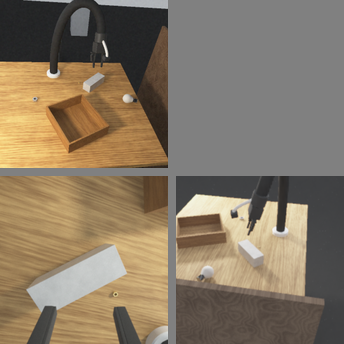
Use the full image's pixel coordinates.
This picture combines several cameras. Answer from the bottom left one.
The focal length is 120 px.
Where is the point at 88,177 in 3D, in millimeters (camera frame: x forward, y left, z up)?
(215, -9, 150)

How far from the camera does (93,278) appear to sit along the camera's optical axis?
19.3cm

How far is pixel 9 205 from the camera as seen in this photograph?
21.2cm

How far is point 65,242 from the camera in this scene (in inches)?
9.11

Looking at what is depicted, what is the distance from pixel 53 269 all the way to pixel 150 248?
0.685 ft

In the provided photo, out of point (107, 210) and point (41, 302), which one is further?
point (107, 210)

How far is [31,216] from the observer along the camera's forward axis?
0.218 metres

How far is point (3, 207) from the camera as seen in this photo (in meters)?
0.211

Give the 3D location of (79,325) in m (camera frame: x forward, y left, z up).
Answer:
(0.266, 0.010, -0.147)

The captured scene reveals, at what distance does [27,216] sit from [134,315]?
0.310m

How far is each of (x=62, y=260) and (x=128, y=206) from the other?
0.554 ft

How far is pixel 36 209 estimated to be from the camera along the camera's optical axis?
21.7cm

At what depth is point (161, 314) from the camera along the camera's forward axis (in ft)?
0.927

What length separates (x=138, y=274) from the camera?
0.847 feet

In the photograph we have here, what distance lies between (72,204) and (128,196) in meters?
0.111

